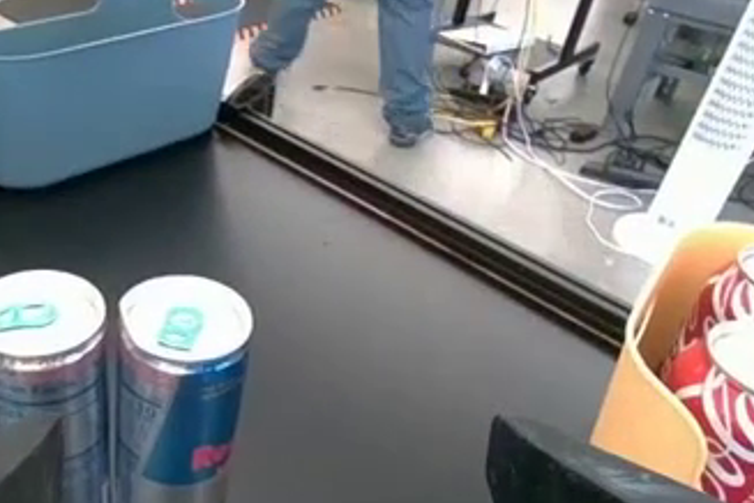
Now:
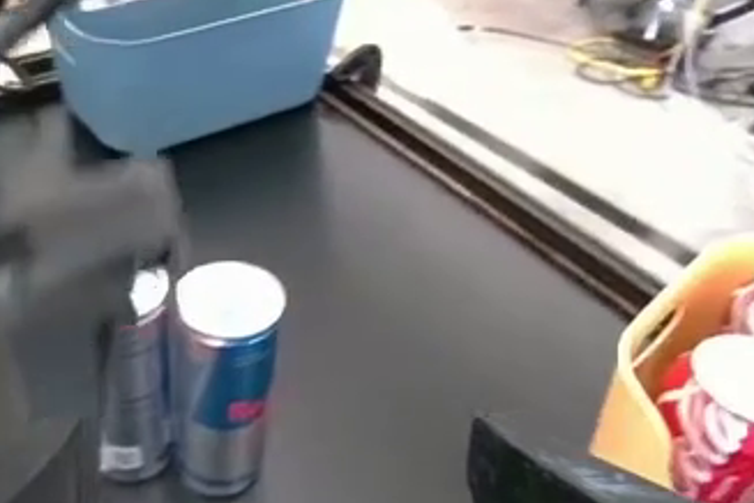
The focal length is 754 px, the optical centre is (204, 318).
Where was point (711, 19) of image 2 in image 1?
[531, 77]
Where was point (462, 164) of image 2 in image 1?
[375, 185]
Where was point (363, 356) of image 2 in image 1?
[310, 389]
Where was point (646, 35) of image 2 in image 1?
[480, 91]
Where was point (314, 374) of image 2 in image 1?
[261, 414]
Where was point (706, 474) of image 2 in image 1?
[739, 476]
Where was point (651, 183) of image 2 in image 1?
[503, 222]
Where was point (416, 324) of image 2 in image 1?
[360, 350]
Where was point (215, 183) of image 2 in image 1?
[116, 216]
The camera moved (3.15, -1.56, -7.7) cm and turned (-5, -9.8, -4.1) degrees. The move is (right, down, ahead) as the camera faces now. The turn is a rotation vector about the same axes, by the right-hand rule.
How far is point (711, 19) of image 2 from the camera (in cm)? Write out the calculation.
In image 1: (531, 77)
Lens distortion: small
Corrected for the turn = (531, 77) rotated by (5, 9.8, 4.1) degrees = (735, 6)
Shift in x = 735 - 711 = 24 px
Pixels from centre = 735 - 204 = 531 px
Depth = (focal length * move right - pixels from centre * move ahead) / shift = (754 * 3.15 - 531 * (-7.7)) / 24 = (2375.1 - (-4088.7)) / 24 = 6463.8 / 24 = 269.3 cm
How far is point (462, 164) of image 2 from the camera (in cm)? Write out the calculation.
In image 1: (375, 185)
Lens distortion: small
Corrected for the turn = (375, 185) rotated by (5, 9.8, 4.1) degrees = (535, 124)
Shift in x = 535 - 462 = 73 px
Pixels from centre = 535 - 204 = 331 px
Depth = (focal length * move right - pixels from centre * move ahead) / shift = (754 * 3.15 - 331 * (-7.7)) / 73 = (2375.1 - (-2548.7)) / 73 = 4923.8 / 73 = 67.4 cm
